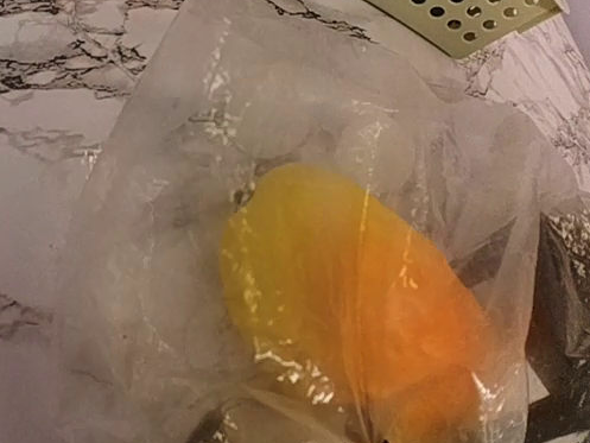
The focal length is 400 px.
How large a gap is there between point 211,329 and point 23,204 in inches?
2.57

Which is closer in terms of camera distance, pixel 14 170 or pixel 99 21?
pixel 14 170

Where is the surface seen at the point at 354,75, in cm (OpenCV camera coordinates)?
(2.8, -6.7, 17.6)

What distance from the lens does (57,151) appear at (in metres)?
0.104

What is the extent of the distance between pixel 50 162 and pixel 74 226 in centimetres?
2.1

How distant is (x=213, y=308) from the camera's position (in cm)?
11.1

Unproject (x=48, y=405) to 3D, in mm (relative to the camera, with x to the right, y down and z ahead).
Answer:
(-66, 50, 86)

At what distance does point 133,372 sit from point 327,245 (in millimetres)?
65

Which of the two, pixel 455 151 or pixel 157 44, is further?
pixel 455 151

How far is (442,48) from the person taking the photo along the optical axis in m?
0.223

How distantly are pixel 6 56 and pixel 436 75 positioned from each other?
215 mm

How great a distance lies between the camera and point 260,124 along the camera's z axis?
140mm

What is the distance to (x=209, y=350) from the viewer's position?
105mm

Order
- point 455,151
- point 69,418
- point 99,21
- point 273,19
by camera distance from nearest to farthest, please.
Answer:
point 69,418, point 99,21, point 273,19, point 455,151

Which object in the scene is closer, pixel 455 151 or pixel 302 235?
pixel 302 235

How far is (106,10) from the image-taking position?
0.122m

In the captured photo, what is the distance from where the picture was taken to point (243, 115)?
138mm

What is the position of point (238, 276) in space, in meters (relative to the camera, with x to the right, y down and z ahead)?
(-0.015, 0.015, 0.106)

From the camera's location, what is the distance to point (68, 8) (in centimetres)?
11.4

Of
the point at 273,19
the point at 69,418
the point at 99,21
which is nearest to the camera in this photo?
the point at 69,418

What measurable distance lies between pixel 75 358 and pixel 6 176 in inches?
2.19

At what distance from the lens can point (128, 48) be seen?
12.3cm

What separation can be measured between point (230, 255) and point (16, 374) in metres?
0.070
